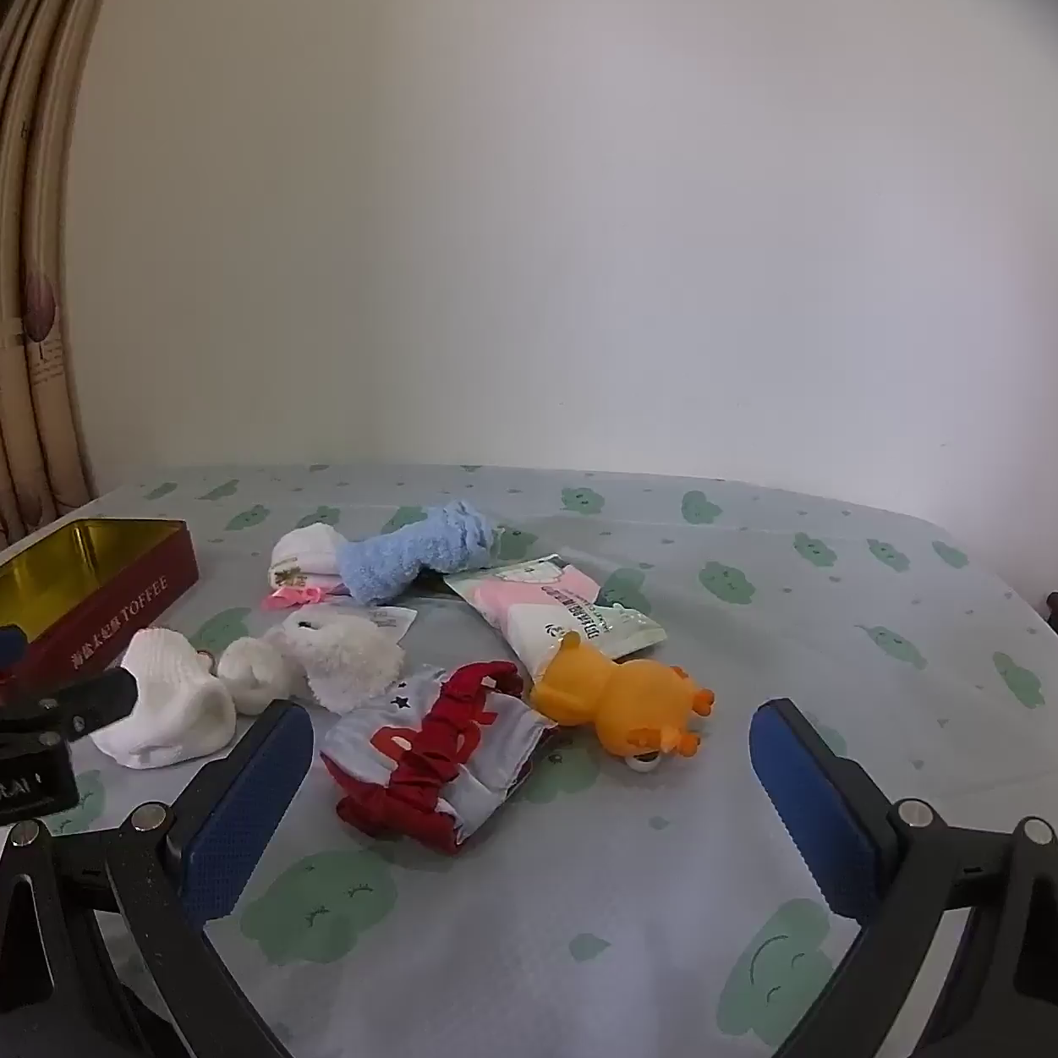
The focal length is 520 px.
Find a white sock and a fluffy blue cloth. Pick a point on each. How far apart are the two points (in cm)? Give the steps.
White sock: pixel (179, 719), depth ≈ 20.2 cm
Fluffy blue cloth: pixel (452, 539), depth ≈ 35.4 cm
Gap in the image plane ≈ 14.8 cm
Depth gap = 35.4 - 20.2 = 15.2 cm
Distance = sqrt(gap in the image plane^2 + depth gap^2) = sqrt(14.8^2 + 15.2^2) = 21.2 cm
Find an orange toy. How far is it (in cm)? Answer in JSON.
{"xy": [640, 704], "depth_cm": 22.0}
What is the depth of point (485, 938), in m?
0.15
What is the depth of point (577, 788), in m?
0.22
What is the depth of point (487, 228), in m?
0.51
